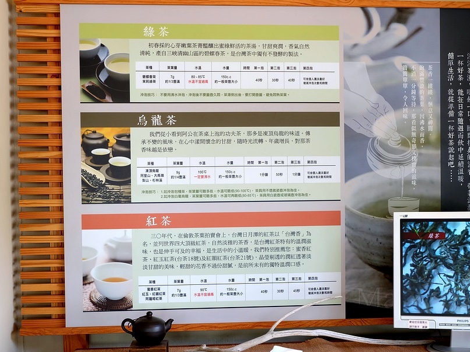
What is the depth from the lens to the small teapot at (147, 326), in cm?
211.0
